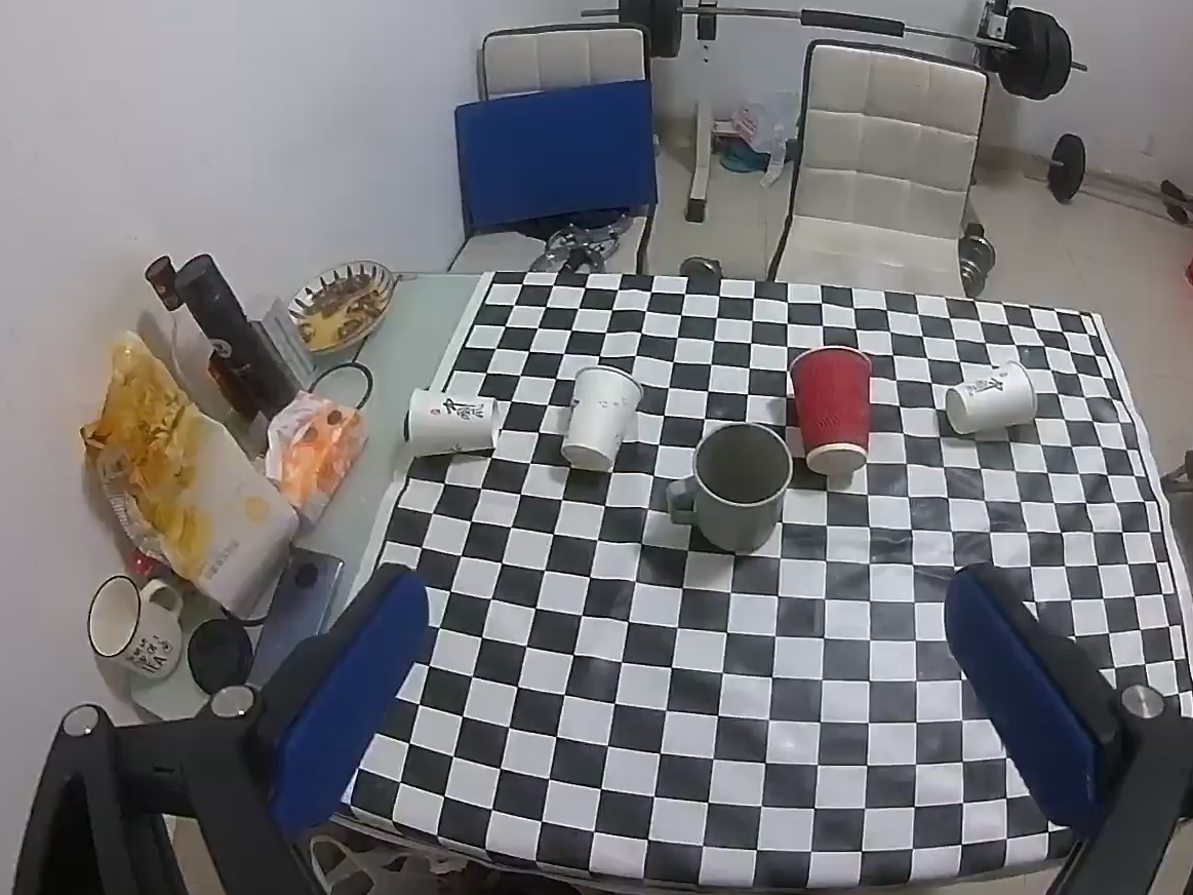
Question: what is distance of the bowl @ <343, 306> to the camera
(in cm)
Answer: approximately 75.0 cm

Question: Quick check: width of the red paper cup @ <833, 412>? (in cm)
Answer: approximately 7.3 cm

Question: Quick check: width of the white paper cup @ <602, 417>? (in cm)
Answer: approximately 6.1 cm

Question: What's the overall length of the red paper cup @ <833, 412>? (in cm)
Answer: approximately 12.5 cm

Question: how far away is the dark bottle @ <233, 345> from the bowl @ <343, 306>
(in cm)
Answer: approximately 24.3 cm

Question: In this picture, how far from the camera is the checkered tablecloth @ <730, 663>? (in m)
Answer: approximately 0.480 m

